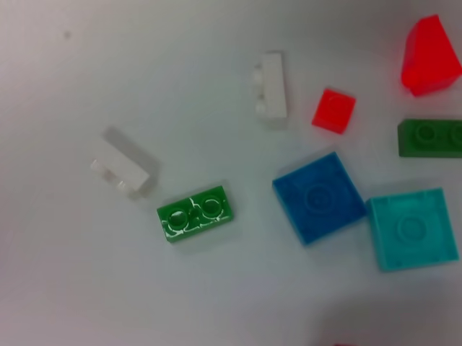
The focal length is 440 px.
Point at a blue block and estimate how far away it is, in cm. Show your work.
Position in the image: (320, 198)
Opposite edges: (287, 214), (352, 182)
Size in the image = sqrt((352 - 287)^2 + (214 - 182)^2) = 72 px
Physical size: about 3.3 cm
Distance from the camera = focal length * physical size / size in the image = 440 * 3.3 / 72 = 20.2 cm
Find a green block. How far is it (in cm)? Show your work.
Position in the image: (191, 215)
Opposite edges: (162, 226), (228, 202)
Size in the image = sqrt((228 - 162)^2 + (226 - 202)^2) = 70 px
Physical size: about 3.1 cm
Distance from the camera = focal length * physical size / size in the image = 440 * 3.1 / 70 = 19.5 cm
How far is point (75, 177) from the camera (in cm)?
20.7
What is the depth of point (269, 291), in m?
0.195
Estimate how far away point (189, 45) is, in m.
0.223
